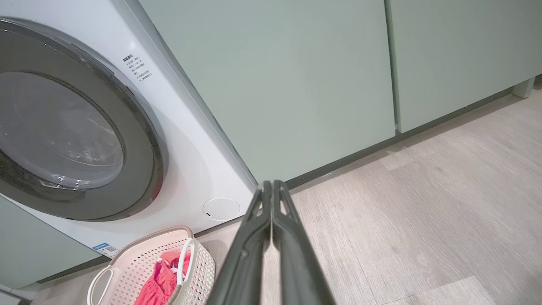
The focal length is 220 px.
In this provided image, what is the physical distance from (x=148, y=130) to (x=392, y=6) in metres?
0.556

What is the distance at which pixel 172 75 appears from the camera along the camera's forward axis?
451 mm

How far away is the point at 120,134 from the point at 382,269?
25.44 inches

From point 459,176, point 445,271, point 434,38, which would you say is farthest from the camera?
point 459,176

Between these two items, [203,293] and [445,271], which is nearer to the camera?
[445,271]

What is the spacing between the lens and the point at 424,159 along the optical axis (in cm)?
62.1

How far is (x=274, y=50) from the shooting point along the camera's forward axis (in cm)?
45.5

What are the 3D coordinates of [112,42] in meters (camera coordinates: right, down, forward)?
(-0.288, -0.200, 0.396)

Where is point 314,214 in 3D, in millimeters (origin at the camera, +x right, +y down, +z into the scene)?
(132, 187, 628)

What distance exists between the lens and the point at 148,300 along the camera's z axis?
1.661 feet

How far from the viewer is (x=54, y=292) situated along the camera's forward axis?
0.867m

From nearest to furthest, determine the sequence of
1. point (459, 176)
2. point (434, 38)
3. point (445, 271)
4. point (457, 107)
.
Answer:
point (445, 271), point (434, 38), point (459, 176), point (457, 107)

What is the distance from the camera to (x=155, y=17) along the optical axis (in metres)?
0.397

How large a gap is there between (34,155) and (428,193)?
1028mm

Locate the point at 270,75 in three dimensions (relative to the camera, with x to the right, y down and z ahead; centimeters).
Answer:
(-0.1, -16.5, 48.0)

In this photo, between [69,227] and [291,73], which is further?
[69,227]

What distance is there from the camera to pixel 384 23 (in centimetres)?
45.6

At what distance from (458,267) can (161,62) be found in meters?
0.707

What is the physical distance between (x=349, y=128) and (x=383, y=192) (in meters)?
0.206

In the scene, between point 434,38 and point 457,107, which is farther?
point 457,107

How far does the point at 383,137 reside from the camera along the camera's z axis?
24.24 inches

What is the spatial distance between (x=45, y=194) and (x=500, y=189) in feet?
3.691

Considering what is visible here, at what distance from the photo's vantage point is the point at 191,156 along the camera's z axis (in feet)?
1.797
